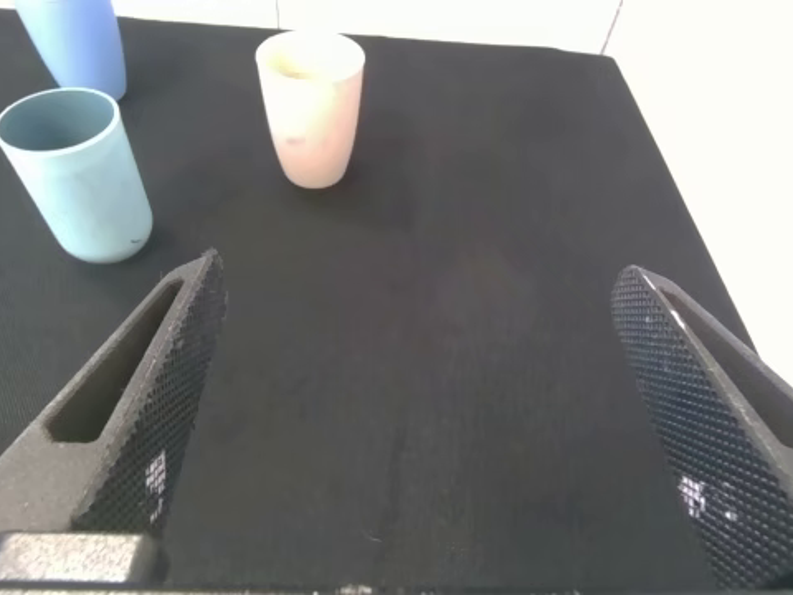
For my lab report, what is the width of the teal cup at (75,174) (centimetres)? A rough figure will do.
Roughly 7 cm.
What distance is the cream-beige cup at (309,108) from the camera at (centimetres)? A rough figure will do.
Roughly 38 cm.
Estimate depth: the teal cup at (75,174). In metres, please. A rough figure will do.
Roughly 0.32 m.
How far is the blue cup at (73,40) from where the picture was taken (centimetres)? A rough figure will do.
Roughly 45 cm.
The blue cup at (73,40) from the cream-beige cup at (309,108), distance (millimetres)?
Roughly 236 mm.
